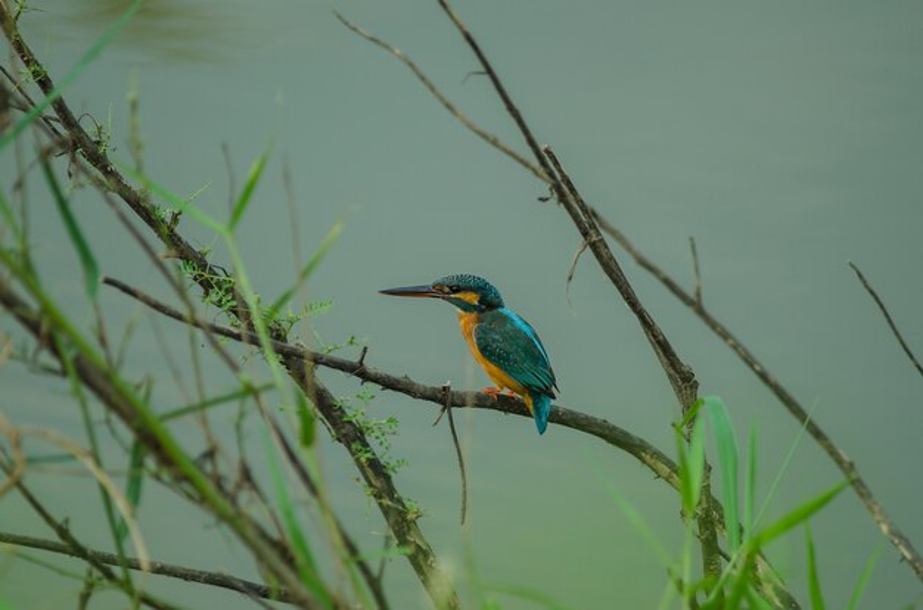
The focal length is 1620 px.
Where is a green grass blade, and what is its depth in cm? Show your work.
Position in the image: (726, 464)
Endpoints: (717, 397), (736, 548)
Span in the image = sqrt((736 - 717)**2 + (548 - 397)**2) = 152 px
Physical span ~ 9.7 cm
Depth = focal length * physical span / span in the image = 1620 * 9.7 / 152 = 103.4 cm
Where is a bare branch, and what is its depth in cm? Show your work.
Position in the image: (444, 99)
Endpoints: (333, 11), (546, 181)
Span in the image = sqrt((546 - 333)**2 + (181 - 11)**2) = 273 px
Physical span ~ 15.9 cm
Depth = focal length * physical span / span in the image = 1620 * 15.9 / 273 = 94.4 cm
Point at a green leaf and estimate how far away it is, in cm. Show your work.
Position in the image: (295, 531)
Endpoints: (264, 430), (323, 606)
Span in the image = sqrt((323 - 264)**2 + (606 - 430)**2) = 186 px
Physical span ~ 9.3 cm
Depth = focal length * physical span / span in the image = 1620 * 9.3 / 186 = 81.0 cm
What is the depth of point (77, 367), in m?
0.808
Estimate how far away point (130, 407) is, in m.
0.803
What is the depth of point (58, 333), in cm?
80.1
